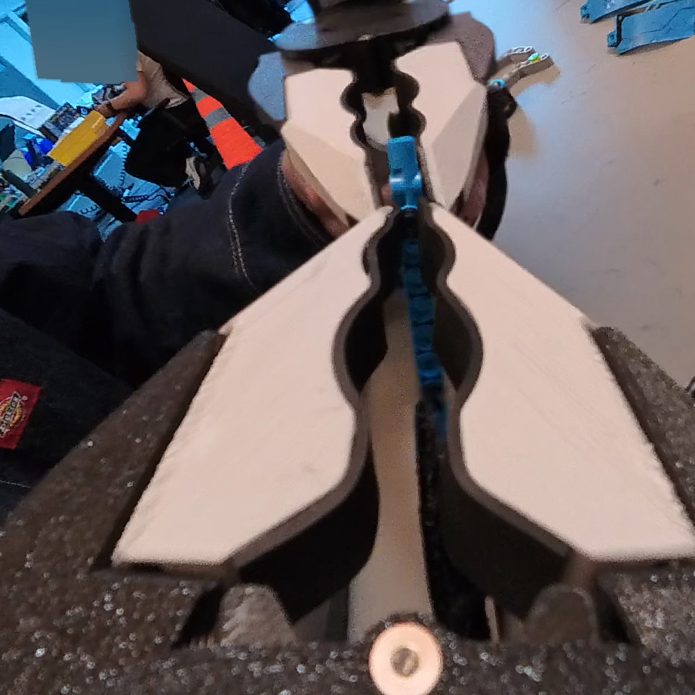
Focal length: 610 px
Give me the depth of point (562, 304).
Answer:
97 mm
Camera-to-point (444, 556) range?
Answer:
138 mm
what's the gap in depth from point (290, 689) to point (365, 516)
Answer:
25 mm
